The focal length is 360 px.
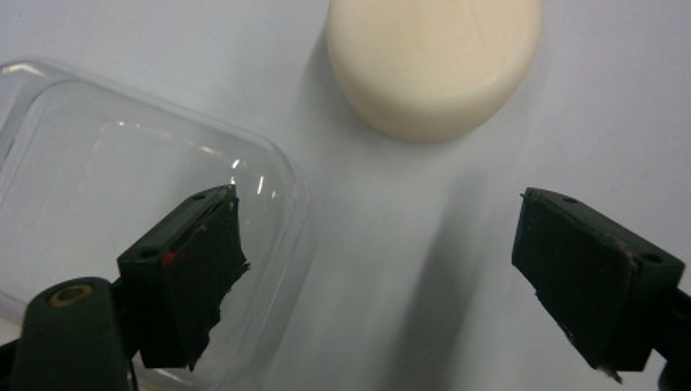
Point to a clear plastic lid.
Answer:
(123, 181)

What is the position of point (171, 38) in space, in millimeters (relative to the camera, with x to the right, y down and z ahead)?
(-75, -68, 153)

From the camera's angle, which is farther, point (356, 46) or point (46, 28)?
point (46, 28)

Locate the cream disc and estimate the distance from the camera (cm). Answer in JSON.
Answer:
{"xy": [432, 56], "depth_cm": 9.9}

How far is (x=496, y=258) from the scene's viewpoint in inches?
5.06

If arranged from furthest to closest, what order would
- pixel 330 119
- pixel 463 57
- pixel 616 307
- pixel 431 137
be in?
1. pixel 330 119
2. pixel 431 137
3. pixel 463 57
4. pixel 616 307

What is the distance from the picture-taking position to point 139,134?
14.9 centimetres

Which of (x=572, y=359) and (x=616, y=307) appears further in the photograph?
(x=572, y=359)

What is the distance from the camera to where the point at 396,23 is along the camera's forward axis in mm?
101

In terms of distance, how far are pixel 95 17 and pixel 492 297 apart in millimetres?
205

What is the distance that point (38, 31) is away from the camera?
160 mm

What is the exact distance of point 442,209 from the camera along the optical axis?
0.435 feet

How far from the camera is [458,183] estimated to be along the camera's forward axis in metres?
0.133

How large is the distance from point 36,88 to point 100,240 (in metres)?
0.076

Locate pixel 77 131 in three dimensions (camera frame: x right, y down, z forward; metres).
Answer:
(-0.116, -0.028, 0.152)

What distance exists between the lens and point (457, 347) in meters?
0.127

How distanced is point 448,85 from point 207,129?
3.86 inches

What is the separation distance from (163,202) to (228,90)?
0.175 feet

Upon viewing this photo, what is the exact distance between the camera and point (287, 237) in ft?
0.451
